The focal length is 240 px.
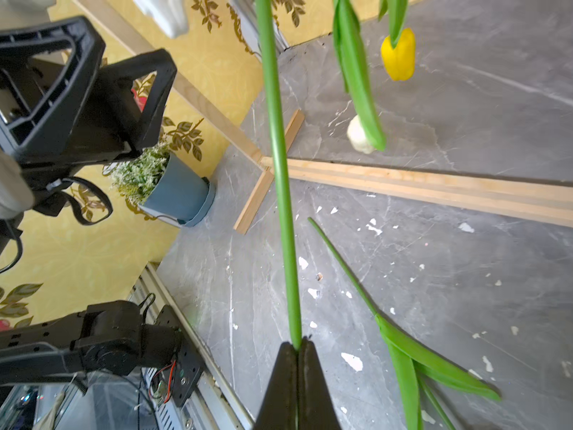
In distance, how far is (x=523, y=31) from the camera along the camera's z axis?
30.6cm

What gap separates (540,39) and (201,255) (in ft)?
2.058

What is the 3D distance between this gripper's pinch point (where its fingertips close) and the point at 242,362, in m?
0.305

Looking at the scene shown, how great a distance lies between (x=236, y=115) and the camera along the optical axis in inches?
29.65

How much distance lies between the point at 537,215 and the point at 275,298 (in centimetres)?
30.8

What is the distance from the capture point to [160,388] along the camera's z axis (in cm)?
41.1

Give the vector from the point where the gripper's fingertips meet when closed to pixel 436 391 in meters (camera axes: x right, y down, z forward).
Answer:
(0.132, 0.097, 0.118)

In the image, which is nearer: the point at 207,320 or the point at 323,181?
the point at 323,181

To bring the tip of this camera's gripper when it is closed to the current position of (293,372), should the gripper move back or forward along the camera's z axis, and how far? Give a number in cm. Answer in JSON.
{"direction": "back", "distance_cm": 1.8}

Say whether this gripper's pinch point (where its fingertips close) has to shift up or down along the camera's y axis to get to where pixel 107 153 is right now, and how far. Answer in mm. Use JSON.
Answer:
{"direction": "up", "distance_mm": 96}

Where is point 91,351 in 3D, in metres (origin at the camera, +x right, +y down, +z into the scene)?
(-0.261, 0.171, 0.330)

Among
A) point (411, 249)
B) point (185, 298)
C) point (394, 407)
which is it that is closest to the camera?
point (394, 407)

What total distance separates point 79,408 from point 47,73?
2.388 feet

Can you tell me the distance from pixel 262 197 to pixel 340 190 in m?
0.172

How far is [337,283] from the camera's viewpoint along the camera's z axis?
0.314 metres

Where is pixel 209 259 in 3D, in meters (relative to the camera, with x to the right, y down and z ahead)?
(-0.161, 0.089, 0.513)

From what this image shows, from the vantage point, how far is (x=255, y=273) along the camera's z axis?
41.3 centimetres

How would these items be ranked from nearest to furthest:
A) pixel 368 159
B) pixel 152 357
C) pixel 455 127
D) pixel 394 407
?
1. pixel 394 407
2. pixel 455 127
3. pixel 368 159
4. pixel 152 357

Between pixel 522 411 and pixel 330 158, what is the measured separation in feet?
1.156

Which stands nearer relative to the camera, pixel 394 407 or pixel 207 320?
pixel 394 407

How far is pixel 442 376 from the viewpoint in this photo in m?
0.209

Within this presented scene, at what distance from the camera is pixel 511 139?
261 mm

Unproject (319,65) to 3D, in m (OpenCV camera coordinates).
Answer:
(0.081, -0.336, 0.582)

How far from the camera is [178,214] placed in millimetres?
593

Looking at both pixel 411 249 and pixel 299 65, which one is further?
pixel 299 65

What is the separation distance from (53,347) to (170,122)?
0.505 meters

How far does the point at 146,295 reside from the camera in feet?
1.954
